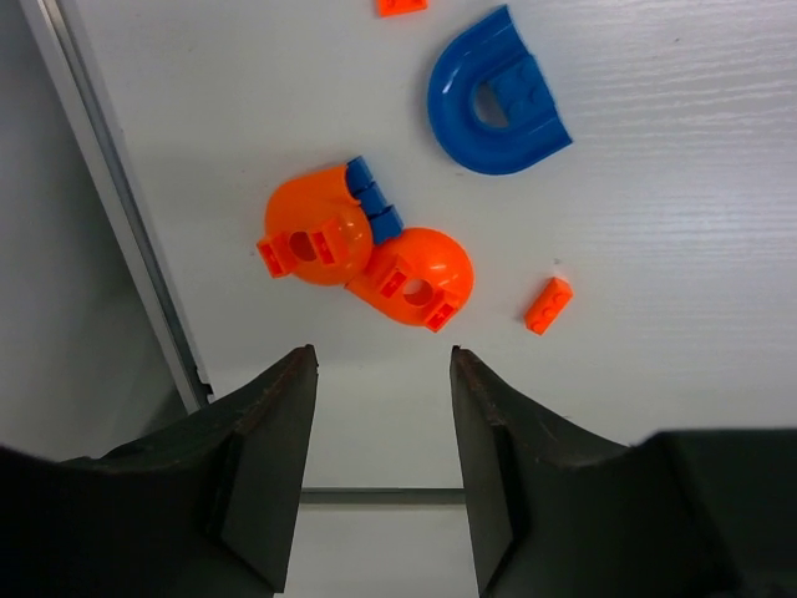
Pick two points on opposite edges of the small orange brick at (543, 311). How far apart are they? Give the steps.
True size ≈ 2.5 cm
Endpoints: (530, 330), (566, 282)
Apparent size = √((566 − 530)² + (330 − 282)²) = 60 px
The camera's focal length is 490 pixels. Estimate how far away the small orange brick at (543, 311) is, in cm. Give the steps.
Distance from the camera = focal length × true size / apparent size = 490 × 2.5 / 60 = 20.4 cm
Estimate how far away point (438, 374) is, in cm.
23.6
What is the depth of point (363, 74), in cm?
17.1
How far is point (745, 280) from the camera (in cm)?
20.0
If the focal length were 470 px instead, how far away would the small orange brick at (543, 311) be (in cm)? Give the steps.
Distance from the camera = focal length × true size / apparent size = 470 × 2.5 / 60 = 19.6 cm
